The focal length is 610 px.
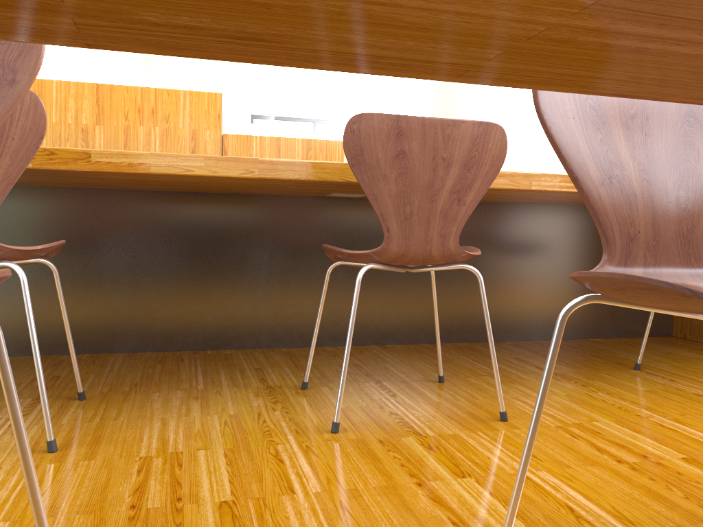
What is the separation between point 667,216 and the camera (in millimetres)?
842

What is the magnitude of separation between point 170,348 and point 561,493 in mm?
1468

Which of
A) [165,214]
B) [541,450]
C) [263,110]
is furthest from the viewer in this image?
[263,110]

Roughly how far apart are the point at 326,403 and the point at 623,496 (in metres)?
0.73

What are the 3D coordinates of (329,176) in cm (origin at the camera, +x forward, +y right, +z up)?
(149, -5, 21)

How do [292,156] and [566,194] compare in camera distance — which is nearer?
[566,194]

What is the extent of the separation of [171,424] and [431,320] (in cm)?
125

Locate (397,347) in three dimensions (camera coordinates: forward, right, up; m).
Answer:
(2.29, 0.17, -0.32)

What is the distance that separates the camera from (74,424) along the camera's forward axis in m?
1.34

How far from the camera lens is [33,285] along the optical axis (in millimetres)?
1996

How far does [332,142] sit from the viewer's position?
2457 millimetres

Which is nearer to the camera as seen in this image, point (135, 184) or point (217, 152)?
point (135, 184)

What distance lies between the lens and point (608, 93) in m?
0.49

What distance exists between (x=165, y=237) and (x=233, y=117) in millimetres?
4942

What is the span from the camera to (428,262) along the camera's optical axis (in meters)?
1.43

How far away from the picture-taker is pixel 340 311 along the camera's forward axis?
2.27 metres

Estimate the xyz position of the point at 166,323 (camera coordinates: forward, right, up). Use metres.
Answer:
(2.11, -0.64, -0.21)

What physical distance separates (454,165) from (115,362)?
1.26 meters

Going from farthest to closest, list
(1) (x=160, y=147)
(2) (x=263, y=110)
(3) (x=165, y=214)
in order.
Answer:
(2) (x=263, y=110) > (1) (x=160, y=147) > (3) (x=165, y=214)

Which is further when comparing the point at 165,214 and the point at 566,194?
the point at 165,214

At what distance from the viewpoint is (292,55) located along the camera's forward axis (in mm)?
401

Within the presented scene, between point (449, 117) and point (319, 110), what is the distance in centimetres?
445

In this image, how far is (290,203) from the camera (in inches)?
86.6
